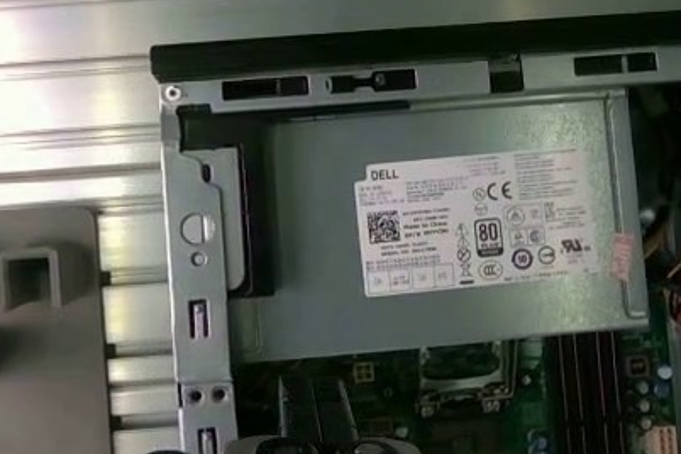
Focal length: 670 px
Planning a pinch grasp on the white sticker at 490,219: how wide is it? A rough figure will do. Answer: 4 cm
